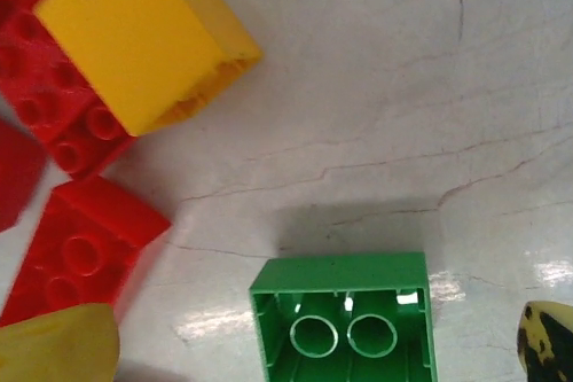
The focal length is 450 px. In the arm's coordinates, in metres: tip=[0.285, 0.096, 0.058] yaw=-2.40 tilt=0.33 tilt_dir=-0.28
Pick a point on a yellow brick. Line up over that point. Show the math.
Yellow brick: at (135, 14)
Spot straight below the gripper: (337, 261)
Offset right in the image ≈ -0.044 m
Offset up in the image ≈ 0.066 m
Image right, in the arm's axes = (cos(yaw), sin(yaw)) = (cos(-2.40), sin(-2.40)) = (-0.737, -0.675)
Image up, in the arm's axes = (-sin(yaw), cos(yaw)) = (0.675, -0.737)
Move = offset right × image right + offset up × image up = -0.044 × (-0.737, -0.675) + 0.066 × (0.675, -0.737) = (0.077, -0.019) m
Goal = tip + move = (0.285, 0.096) + (0.077, -0.019) = (0.362, 0.077) m
Distance to move = √(0.077² + (-0.019)²) = 0.079 m
Lined up to begin with (within 0.02 m)? 0.079 ≥ 0.02, so no
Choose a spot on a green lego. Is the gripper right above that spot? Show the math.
Green lego: at (344, 321)
Spot straight below the gripper: (337, 261)
Offset right in the image ≈ 0.002 m
Offset up in the image ≈ -0.019 m
Image right, in the arm's axes = (cos(yaw), sin(yaw)) = (cos(-2.40), sin(-2.40)) = (-0.737, -0.675)
Image up, in the arm's axes = (-sin(yaw), cos(yaw)) = (0.675, -0.737)
Move = offset right × image right + offset up × image up = 0.002 × (-0.737, -0.675) + (-0.019) × (0.675, -0.737) = (-0.014, 0.013) m
Goal = tip + move = (0.285, 0.096) + (-0.014, 0.013) = (0.271, 0.109) m
Distance to move = √((-0.014)² + 0.013²) = 0.019 m
Lined up (within 0.02 m)? 0.019 < 0.02, so yes
